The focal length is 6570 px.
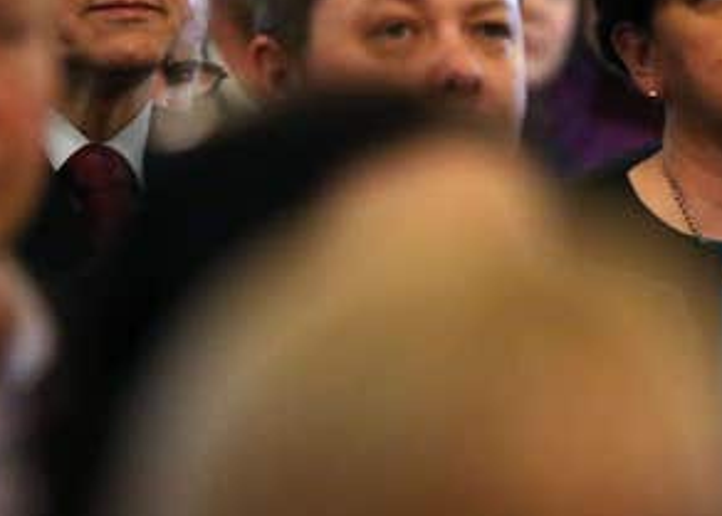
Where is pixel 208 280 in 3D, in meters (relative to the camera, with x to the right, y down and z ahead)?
(-0.09, 0.01, 3.89)

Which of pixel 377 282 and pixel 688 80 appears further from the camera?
pixel 688 80

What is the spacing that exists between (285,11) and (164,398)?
5500 millimetres

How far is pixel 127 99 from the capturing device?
26.0ft

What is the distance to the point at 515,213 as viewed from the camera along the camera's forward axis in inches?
112

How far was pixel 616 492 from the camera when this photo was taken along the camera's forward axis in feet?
8.17

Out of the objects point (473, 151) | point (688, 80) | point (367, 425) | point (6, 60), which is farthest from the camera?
point (688, 80)

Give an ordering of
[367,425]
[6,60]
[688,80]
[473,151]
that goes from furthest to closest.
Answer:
1. [688,80]
2. [6,60]
3. [473,151]
4. [367,425]

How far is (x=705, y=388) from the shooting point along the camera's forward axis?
8.67 feet

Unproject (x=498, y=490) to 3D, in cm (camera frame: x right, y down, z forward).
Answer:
(5, 9, 244)

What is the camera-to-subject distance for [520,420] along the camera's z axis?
8.07 feet

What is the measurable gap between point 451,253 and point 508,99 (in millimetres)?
5378

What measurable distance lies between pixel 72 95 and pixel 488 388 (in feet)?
17.8

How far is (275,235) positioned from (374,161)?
30 centimetres

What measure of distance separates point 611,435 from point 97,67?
5.37 m

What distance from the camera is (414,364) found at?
7.98 ft

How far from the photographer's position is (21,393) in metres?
4.56

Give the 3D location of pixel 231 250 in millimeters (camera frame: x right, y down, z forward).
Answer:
(-78, -4, 3929)

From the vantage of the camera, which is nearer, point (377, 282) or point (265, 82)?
point (377, 282)

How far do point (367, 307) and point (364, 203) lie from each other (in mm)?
277

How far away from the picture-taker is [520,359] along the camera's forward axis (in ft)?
8.14

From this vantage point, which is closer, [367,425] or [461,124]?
[367,425]

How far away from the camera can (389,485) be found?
95.0 inches
